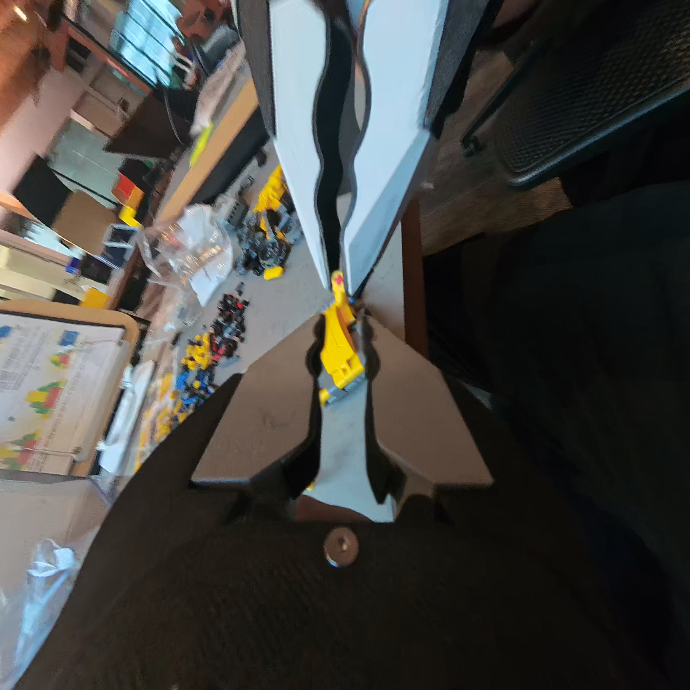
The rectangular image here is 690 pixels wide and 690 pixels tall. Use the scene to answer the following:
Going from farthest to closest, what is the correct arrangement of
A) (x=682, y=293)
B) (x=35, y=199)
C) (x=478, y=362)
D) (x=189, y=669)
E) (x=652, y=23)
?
(x=35, y=199), (x=478, y=362), (x=682, y=293), (x=652, y=23), (x=189, y=669)

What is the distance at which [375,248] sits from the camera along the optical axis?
116 millimetres

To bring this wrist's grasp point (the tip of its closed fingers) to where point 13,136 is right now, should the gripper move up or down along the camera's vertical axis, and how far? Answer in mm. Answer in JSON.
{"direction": "up", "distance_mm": 3334}

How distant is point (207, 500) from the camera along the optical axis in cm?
6.0

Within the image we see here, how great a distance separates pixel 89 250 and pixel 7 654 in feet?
6.60

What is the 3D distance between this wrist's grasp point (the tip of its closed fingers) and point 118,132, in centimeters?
113.3

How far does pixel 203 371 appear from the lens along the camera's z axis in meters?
0.40

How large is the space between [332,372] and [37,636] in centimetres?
45.6

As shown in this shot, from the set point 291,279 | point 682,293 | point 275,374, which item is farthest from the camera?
point 291,279

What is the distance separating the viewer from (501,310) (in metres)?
0.25

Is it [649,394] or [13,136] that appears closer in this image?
[649,394]

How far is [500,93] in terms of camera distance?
0.89m

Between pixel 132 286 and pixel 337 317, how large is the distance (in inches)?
81.08

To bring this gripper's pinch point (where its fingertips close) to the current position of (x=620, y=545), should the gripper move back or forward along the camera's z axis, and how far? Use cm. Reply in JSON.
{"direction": "forward", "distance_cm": 7.0}

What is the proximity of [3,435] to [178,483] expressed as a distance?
0.63 meters

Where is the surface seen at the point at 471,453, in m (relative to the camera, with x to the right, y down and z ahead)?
(0.030, 0.026, 0.070)

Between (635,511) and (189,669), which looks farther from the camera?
(635,511)

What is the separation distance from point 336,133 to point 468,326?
21.5 centimetres

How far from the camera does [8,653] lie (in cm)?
26.8

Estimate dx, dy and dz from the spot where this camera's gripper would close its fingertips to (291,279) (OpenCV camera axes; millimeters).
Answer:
(-58, -58, 168)

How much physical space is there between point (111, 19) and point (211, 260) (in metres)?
7.30

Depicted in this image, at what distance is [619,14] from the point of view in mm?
147

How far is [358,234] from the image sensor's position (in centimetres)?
11.2

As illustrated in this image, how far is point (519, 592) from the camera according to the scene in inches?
1.76

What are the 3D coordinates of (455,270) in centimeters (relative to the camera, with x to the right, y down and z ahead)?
(11.5, -7.8, 30.2)

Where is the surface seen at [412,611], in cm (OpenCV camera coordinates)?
(1.0, 3.9, 4.3)

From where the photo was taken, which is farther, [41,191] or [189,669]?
[41,191]
